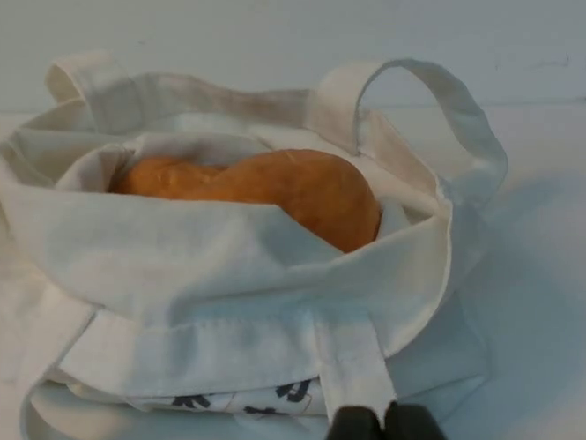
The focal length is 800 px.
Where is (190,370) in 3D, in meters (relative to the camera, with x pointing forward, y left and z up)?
(0.294, 0.037, -0.055)

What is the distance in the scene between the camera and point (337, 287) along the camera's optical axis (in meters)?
0.30

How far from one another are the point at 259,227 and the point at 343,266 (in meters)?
0.04

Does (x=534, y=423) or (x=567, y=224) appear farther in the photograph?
(x=567, y=224)

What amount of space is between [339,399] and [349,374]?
0.01 meters

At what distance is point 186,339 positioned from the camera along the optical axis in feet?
0.96

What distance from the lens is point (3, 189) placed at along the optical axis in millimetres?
322

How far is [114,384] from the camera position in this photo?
29.6cm

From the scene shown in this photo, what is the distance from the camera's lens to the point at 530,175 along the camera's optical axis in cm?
52.3

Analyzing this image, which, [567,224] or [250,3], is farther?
[250,3]

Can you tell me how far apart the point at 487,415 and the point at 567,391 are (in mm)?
41

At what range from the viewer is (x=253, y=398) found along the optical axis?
0.991 ft

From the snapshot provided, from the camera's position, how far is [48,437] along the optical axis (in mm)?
316

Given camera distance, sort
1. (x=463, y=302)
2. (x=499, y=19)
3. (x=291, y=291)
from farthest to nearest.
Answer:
(x=499, y=19), (x=463, y=302), (x=291, y=291)

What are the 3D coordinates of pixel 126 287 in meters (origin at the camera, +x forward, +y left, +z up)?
(0.294, 0.060, -0.025)

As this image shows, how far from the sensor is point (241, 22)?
0.59m

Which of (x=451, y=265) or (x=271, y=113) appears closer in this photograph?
(x=451, y=265)

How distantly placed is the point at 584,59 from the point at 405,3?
5.66 inches

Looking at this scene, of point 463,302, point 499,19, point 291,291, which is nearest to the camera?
point 291,291

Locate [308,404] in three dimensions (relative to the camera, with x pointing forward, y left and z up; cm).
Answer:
(30.4, -0.6, -7.1)

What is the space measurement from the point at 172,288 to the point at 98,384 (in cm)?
4.8

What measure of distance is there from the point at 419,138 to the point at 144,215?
1.057 feet

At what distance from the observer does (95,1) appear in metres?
0.59
